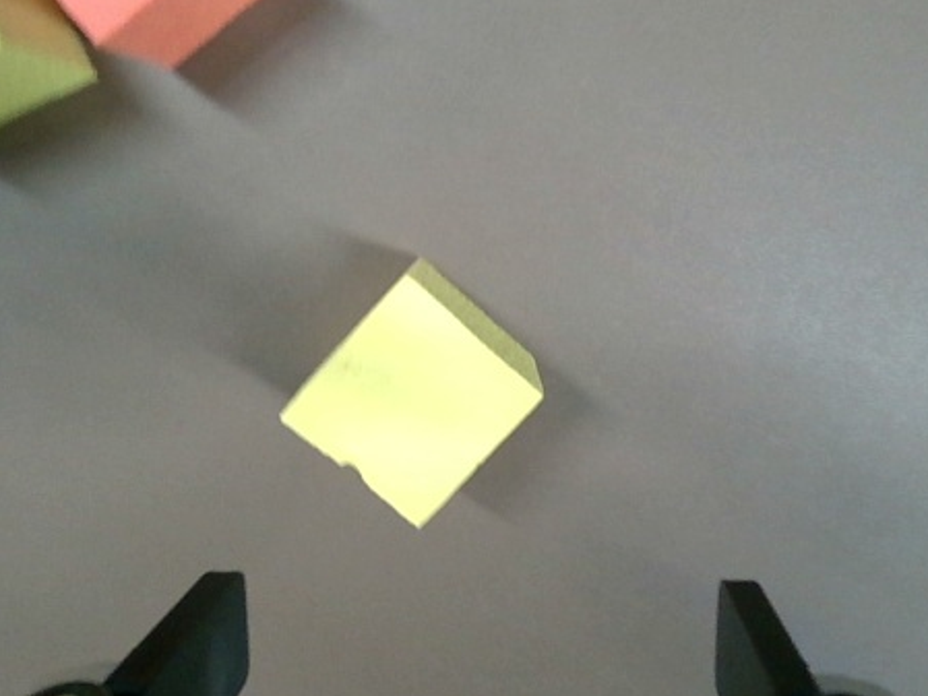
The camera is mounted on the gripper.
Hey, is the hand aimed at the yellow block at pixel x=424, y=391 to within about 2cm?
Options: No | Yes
No
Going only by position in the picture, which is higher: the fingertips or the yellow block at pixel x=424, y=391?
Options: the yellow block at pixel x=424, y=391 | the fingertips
the yellow block at pixel x=424, y=391
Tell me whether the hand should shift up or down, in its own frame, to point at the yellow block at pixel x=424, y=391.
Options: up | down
up
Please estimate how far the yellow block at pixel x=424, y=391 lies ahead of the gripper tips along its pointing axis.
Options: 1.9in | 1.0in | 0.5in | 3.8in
3.8in
